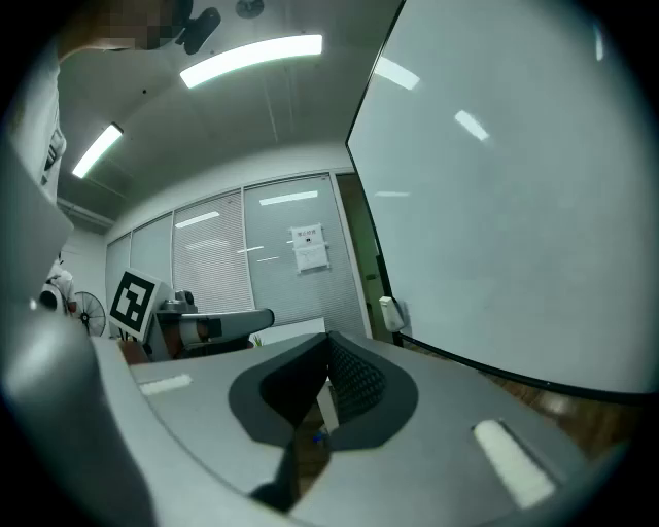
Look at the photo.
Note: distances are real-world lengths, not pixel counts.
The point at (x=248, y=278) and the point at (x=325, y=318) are 35.2 inches apart.
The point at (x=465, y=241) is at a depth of 9.9 inches.
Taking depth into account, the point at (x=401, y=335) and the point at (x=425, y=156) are 22.7 inches apart.
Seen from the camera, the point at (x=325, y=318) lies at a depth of 59.4 inches.
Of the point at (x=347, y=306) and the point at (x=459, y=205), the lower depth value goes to the point at (x=459, y=205).
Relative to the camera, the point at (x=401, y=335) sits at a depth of 20.7 inches.
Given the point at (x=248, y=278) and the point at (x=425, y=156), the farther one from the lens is the point at (x=248, y=278).
